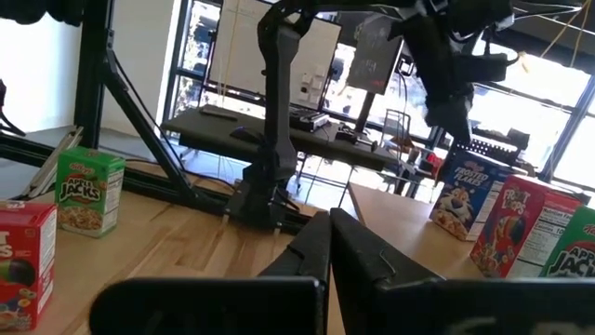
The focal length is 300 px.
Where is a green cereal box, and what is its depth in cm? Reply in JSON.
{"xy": [89, 176], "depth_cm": 42.7}
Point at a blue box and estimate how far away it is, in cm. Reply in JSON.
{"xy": [478, 173], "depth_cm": 42.2}
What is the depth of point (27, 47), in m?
2.532
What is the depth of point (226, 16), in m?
3.128
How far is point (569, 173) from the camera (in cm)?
364.5
